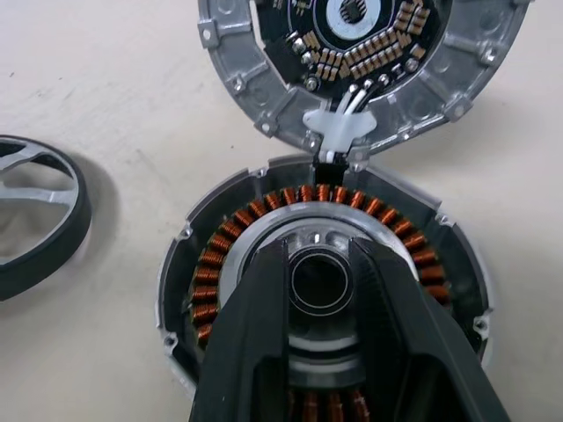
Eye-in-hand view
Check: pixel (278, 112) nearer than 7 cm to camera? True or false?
false

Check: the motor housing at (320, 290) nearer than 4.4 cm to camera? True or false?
false

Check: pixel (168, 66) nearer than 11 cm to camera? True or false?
false

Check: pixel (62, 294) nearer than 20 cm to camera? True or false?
true

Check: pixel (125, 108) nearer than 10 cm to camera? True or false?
false

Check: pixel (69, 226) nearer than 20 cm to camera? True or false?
true

